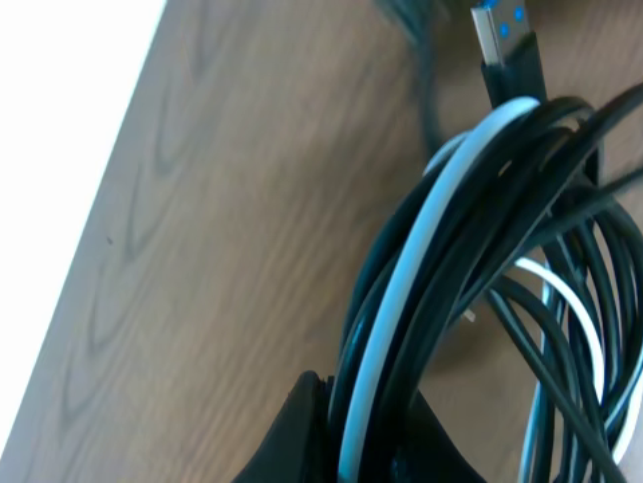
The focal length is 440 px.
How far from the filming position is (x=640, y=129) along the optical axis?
210 millimetres

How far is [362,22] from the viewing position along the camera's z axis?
0.326 m

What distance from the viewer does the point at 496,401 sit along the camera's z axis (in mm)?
232

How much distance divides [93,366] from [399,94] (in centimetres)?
39.9

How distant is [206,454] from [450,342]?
0.222 meters

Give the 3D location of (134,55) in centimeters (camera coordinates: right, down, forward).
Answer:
(-20.0, -20.0, 48.3)

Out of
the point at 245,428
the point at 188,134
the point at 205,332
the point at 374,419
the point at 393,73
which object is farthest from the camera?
the point at 188,134

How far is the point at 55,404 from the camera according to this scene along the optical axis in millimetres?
488

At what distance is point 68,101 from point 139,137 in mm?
73

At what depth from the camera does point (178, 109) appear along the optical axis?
1.447 ft

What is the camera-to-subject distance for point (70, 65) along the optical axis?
44.5 centimetres

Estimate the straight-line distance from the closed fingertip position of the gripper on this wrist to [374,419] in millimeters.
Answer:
23

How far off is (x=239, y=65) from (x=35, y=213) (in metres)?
0.272

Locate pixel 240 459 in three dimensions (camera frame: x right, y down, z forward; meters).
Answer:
(-0.060, 0.163, 0.330)

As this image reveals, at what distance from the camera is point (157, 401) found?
39.3 centimetres

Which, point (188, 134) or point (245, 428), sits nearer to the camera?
point (245, 428)

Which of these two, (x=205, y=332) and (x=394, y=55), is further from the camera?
(x=205, y=332)

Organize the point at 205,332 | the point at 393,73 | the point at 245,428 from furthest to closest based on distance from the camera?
the point at 205,332 → the point at 245,428 → the point at 393,73

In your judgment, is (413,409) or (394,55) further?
(394,55)

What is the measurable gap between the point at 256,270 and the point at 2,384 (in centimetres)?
39.2

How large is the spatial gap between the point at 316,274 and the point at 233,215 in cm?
10.2

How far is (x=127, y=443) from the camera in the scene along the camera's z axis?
408 mm

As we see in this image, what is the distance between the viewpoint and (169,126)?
0.445 metres

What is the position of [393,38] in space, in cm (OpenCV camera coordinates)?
(5.2, -14.5, 30.7)

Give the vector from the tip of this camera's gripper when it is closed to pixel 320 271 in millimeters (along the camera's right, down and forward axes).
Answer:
(-6, -12, 218)

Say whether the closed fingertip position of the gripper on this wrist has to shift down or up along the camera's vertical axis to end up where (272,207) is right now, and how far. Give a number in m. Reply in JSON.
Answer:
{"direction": "up", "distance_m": 0.061}

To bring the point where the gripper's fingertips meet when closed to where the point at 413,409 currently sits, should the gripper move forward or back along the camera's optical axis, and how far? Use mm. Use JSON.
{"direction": "back", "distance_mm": 21}
